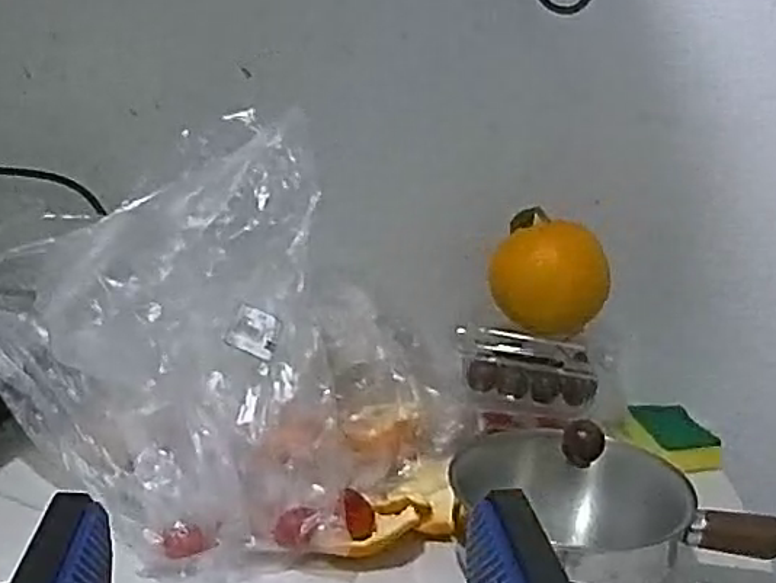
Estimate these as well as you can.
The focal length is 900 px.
(1) After mirroring the image top-to-bottom, which would appear higher, the large orange located at (x=547, y=272) or the small saucepan located at (x=619, y=515)?
Solution: The small saucepan.
(2) With a gradient filter shading the lower part of the frame, which of the large orange located at (x=547, y=272) or the small saucepan located at (x=619, y=515) receives heavier shading?
Solution: The small saucepan.
